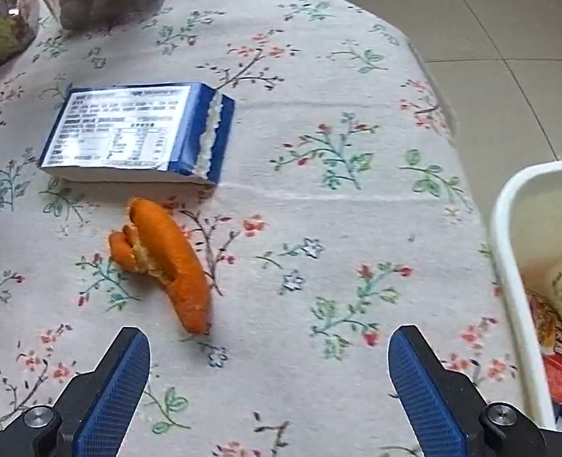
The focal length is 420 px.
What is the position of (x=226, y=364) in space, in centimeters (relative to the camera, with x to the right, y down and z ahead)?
(-2.3, 5.8, 17.0)

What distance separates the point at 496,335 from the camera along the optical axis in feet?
0.54

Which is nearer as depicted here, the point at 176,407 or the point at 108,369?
the point at 108,369

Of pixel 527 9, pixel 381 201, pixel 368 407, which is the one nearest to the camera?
pixel 368 407

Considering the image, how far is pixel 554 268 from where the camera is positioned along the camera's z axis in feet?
1.09

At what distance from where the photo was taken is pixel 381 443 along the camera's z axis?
15.0cm

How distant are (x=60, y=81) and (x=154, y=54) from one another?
7.3cm

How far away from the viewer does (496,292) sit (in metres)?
0.17

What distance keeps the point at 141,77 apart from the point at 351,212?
0.531 ft

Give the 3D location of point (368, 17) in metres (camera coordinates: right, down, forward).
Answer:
(0.061, -0.144, 0.255)

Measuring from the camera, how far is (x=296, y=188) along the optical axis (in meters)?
0.20

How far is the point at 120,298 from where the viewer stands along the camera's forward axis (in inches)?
7.28

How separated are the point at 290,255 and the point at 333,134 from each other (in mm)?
70

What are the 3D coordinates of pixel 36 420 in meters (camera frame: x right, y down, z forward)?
(-0.050, 0.040, 0.068)

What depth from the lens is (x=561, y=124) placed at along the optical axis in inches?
20.31

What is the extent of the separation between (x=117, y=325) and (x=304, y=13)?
9.05 inches

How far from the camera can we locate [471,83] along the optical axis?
557mm

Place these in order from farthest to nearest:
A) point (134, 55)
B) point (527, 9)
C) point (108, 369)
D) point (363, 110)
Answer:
point (527, 9) > point (134, 55) > point (363, 110) > point (108, 369)

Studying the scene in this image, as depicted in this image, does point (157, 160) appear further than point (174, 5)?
No

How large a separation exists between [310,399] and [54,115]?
0.23m

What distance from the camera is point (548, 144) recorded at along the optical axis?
503mm

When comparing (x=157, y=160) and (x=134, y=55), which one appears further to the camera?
(x=134, y=55)

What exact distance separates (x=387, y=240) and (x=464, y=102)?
1.507ft
